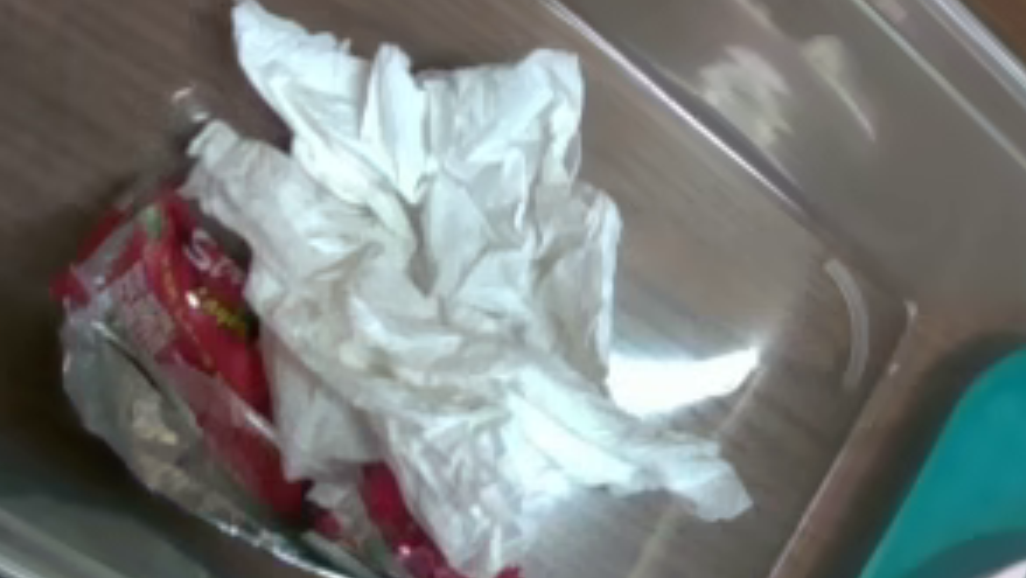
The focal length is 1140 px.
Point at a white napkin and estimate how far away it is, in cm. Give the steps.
Position in the image: (428, 232)
Opposite edges: (266, 341), (611, 205)
Size in the image = sqrt((611 - 266)^2 + (341 - 205)^2) = 371 px
Physical size ≈ 8.7 cm
Depth = focal length * physical size / size in the image = 1140 * 8.7 / 371 = 26.7 cm
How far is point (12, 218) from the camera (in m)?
0.263
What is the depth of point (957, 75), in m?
0.251
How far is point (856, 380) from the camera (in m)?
0.355
